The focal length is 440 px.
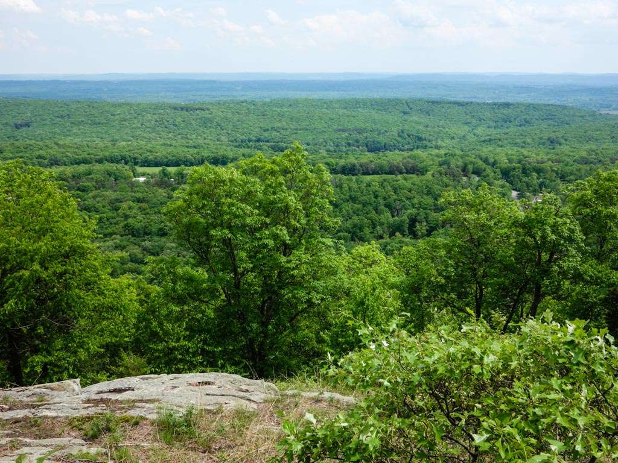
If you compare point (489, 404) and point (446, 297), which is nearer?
point (489, 404)

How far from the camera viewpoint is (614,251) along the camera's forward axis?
61.2 feet

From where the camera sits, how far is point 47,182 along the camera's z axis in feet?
60.8

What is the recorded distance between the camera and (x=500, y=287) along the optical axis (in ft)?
61.2

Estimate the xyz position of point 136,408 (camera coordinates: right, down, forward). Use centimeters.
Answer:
(-312, 320, 801)

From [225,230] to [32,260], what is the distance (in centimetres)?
705

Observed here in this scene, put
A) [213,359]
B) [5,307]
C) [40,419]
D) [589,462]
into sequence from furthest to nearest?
[213,359] → [5,307] → [40,419] → [589,462]

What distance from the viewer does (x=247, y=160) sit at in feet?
60.5

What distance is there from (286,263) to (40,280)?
905 cm

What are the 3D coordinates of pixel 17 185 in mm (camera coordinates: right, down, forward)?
(-11844, -1874, 18000)

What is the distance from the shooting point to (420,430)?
4.21 metres

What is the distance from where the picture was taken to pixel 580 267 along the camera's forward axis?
16781 mm

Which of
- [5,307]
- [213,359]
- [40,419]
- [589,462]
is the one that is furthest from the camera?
[213,359]

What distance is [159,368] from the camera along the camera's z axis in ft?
58.0

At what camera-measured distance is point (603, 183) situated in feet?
61.4

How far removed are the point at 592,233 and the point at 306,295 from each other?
1254 centimetres

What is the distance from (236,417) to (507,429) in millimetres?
5063

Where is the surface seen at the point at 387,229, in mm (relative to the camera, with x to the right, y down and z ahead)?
(12756, -345, 72375)

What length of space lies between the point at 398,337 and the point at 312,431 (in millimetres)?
1374

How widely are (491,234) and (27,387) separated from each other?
16880 mm

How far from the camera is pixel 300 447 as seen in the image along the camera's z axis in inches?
153

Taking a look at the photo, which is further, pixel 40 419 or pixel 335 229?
pixel 335 229

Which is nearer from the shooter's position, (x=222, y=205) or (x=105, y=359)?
(x=222, y=205)
